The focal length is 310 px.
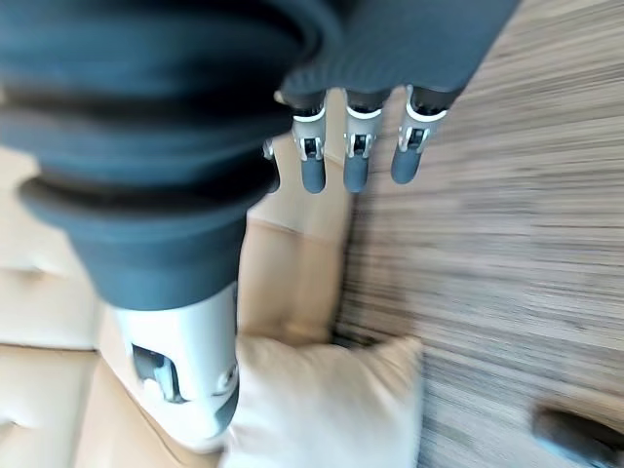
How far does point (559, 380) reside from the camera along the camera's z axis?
48.9 centimetres

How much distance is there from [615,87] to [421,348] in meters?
0.558

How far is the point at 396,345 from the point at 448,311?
0.127 m

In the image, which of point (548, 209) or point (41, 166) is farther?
point (548, 209)

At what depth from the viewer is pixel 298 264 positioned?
65.4cm

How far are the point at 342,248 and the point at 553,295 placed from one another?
41.4 cm

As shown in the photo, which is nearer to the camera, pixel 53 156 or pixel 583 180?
pixel 53 156

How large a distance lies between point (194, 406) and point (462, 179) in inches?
26.98

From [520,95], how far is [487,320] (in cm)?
43.1

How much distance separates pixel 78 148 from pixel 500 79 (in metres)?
0.784

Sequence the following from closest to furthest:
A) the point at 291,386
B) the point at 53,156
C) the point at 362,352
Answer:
the point at 53,156 < the point at 291,386 < the point at 362,352

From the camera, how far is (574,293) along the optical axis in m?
0.495

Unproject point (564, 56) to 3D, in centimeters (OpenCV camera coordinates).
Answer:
(48.1, -34.7, 55.2)

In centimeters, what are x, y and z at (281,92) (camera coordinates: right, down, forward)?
(-0.3, -3.1, 6.2)

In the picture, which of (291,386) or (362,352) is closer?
(291,386)

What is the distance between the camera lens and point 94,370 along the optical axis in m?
0.724

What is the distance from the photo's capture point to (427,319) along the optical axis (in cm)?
62.4

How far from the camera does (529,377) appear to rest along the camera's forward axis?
1.684ft

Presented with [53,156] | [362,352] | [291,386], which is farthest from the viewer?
[362,352]

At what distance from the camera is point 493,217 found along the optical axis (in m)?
0.584

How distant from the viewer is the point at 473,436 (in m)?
0.541

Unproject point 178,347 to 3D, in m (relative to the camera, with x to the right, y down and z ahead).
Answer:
(-0.024, 0.020, 0.062)

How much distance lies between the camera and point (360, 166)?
0.556 feet
